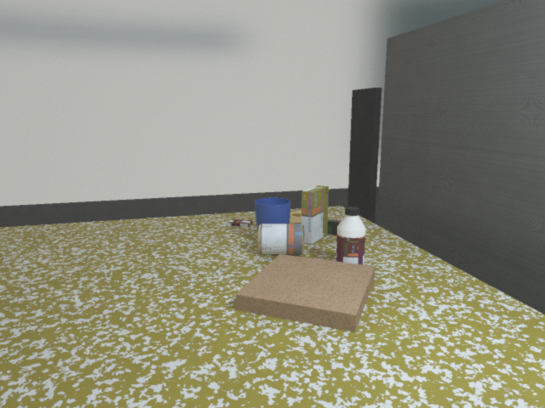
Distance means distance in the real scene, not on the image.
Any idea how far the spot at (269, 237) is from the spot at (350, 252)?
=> 7.9 inches
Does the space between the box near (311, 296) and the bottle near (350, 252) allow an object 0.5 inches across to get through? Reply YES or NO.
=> NO
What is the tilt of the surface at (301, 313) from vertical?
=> 0 degrees
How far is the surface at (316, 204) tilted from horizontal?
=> 90 degrees
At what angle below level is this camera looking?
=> 13 degrees
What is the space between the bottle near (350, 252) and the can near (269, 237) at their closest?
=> 3.5 inches
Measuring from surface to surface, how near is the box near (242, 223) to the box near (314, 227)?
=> 8.1 inches
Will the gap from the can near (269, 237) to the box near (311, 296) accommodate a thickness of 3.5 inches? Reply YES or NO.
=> NO
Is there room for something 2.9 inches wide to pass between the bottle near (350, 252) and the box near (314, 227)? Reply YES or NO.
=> YES
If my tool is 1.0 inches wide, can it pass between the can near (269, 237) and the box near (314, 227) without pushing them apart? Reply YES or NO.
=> YES
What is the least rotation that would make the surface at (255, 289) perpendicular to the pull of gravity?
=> 0 degrees
